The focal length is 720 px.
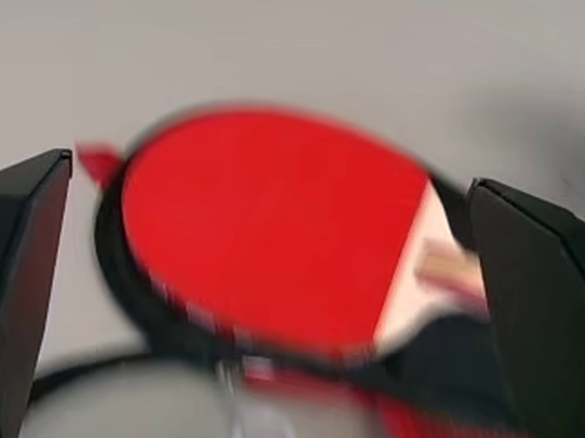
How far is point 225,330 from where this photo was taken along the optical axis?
285 mm

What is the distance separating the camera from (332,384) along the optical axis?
28.2 centimetres

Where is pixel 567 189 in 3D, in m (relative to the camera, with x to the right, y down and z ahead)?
(0.142, -0.016, 0.389)

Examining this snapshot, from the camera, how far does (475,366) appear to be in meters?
0.291

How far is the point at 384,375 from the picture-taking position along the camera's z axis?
0.282m

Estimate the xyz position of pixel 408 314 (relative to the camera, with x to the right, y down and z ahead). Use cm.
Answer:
(4.6, 3.8, 30.1)

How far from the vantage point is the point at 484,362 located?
0.293 meters

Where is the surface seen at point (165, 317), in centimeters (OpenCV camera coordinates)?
(-5.1, 3.9, 28.8)

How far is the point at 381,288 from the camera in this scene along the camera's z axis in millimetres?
307

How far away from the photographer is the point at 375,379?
0.920 feet

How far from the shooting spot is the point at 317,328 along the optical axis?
0.290 meters

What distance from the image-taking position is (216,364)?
278 mm
